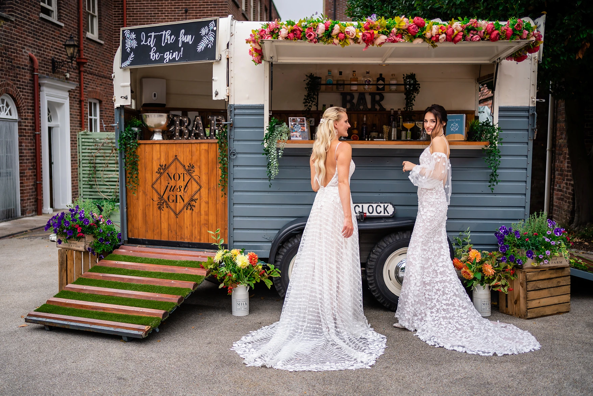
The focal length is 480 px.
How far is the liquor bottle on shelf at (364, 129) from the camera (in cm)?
603.5
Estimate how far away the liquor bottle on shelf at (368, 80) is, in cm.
611.3
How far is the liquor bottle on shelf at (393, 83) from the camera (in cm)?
610.5
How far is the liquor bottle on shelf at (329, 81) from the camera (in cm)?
612.9
